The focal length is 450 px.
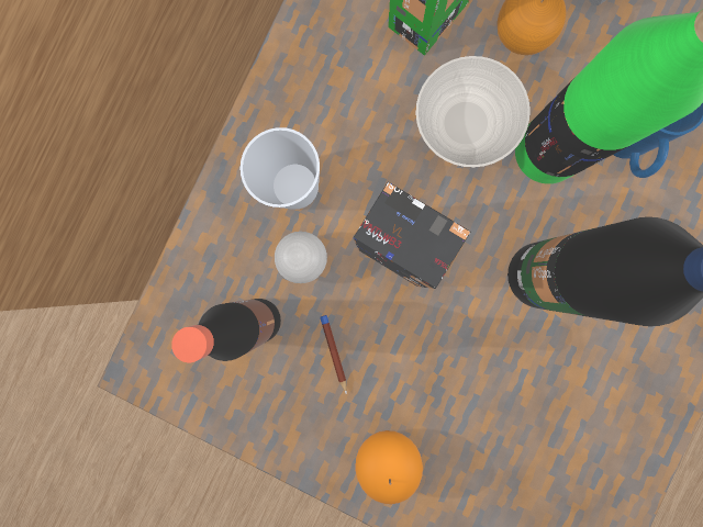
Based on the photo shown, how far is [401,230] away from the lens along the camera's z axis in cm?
42.2

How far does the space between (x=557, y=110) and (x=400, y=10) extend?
0.238m

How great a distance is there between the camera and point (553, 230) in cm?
59.5

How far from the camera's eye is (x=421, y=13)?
0.534m

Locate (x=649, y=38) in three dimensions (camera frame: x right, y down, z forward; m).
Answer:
(0.223, -0.168, 0.338)

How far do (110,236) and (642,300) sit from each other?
0.923 metres

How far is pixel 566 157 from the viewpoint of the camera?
1.615ft

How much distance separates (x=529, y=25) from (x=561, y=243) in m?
0.278

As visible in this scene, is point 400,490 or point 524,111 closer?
point 400,490

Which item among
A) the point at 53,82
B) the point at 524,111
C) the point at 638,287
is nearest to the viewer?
the point at 638,287

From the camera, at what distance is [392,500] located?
0.524 metres

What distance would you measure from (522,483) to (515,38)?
564 mm

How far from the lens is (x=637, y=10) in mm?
601

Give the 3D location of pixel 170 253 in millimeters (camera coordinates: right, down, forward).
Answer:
(-248, -14, 620)

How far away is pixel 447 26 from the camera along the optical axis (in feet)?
1.994

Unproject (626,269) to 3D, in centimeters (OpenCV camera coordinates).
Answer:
(20.7, 0.5, 33.9)

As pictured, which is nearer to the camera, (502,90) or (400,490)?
(400,490)

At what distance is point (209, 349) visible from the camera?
0.387 meters

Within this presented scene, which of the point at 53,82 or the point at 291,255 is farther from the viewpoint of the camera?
the point at 53,82

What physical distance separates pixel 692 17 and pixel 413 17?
316mm

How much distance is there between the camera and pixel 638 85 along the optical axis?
13.76 inches

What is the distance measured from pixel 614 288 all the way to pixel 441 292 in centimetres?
26.5

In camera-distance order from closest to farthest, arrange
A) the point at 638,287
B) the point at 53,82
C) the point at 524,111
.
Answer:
the point at 638,287 → the point at 524,111 → the point at 53,82
